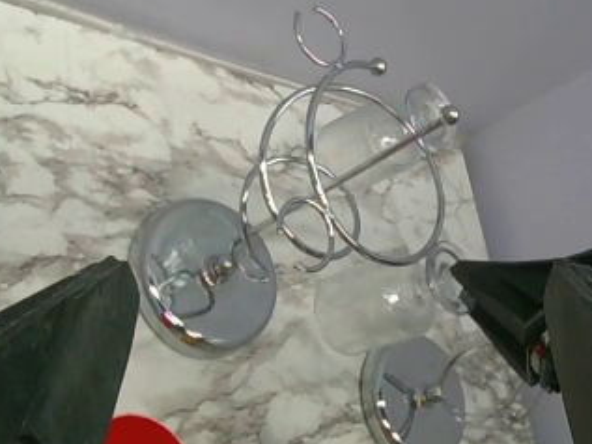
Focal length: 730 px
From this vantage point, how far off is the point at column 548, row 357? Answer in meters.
Approximately 0.473 meters.
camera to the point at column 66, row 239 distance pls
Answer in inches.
Looks like 24.3 inches.
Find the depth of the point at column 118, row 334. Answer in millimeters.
I'd estimate 147 millimeters.
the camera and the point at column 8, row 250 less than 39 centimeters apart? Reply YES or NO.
NO
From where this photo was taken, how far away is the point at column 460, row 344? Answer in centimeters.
Somewhere near 89.5 centimeters.
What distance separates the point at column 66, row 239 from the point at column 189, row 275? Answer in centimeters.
Somewhere around 10.8 centimeters.
